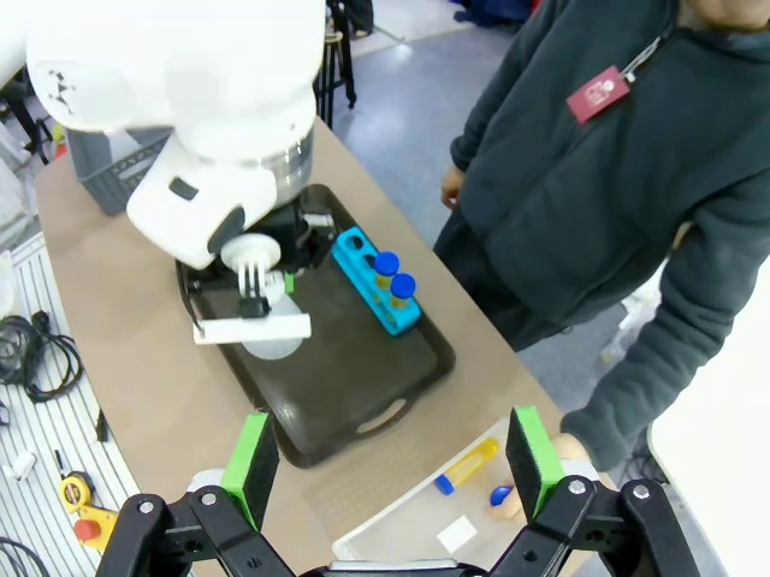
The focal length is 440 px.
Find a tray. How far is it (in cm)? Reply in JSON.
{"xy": [354, 378], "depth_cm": 63.1}
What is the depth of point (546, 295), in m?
0.676
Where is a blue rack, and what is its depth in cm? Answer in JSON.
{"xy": [354, 253], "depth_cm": 64.6}
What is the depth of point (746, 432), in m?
0.671
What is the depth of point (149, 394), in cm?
58.4
